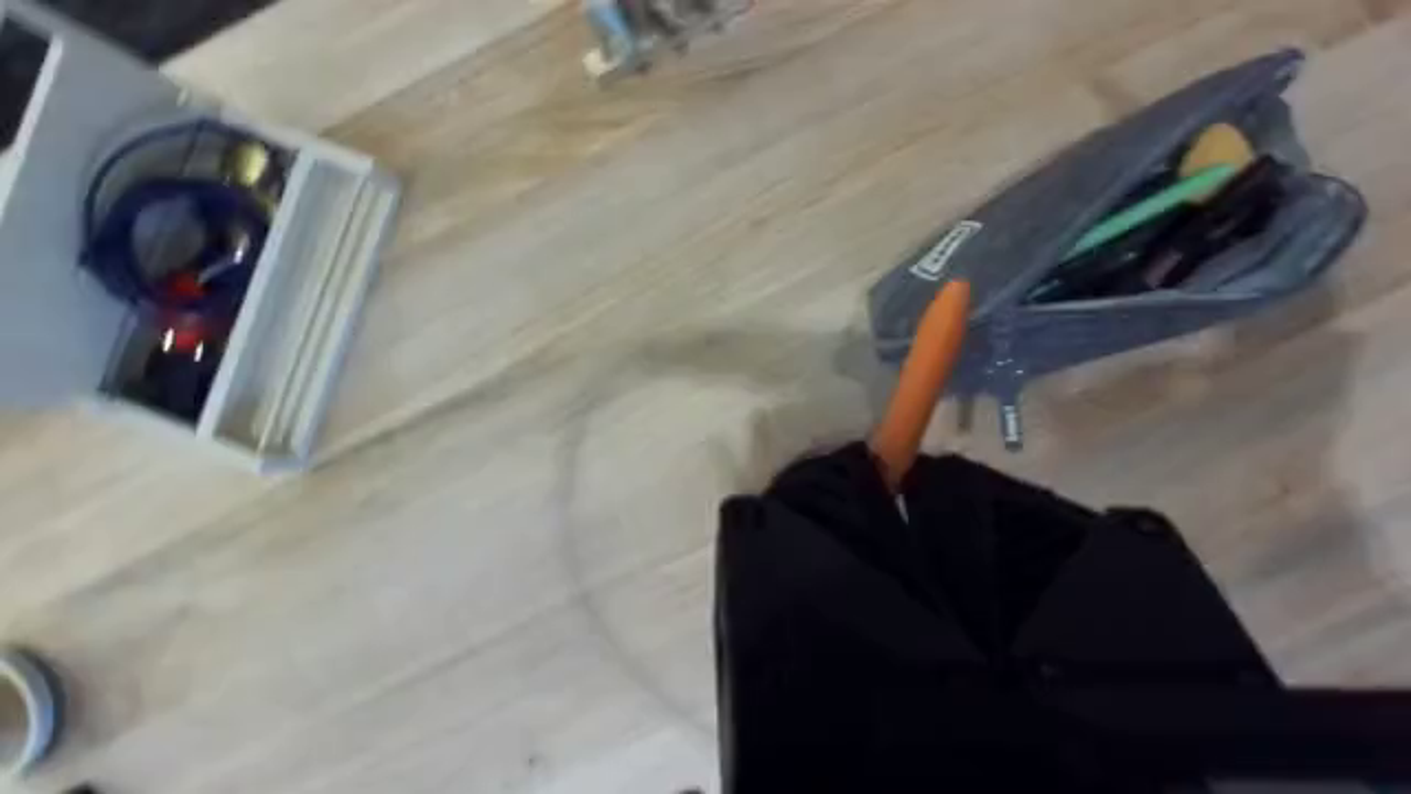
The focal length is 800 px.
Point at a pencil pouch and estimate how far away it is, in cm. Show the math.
Location: (1002, 250)
Edges: (1061, 152), (1164, 338)
Span in pixels = sqrt((1164 - 1061)^2 + (338 - 152)^2) = 213 px
Real span: about 10.4 cm
Distance = focal length * real span / span in pixels = 800 * 10.4 / 213 = 39.1 cm
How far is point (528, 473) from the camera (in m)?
0.48
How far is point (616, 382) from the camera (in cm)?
47.5
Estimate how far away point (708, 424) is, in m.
0.47
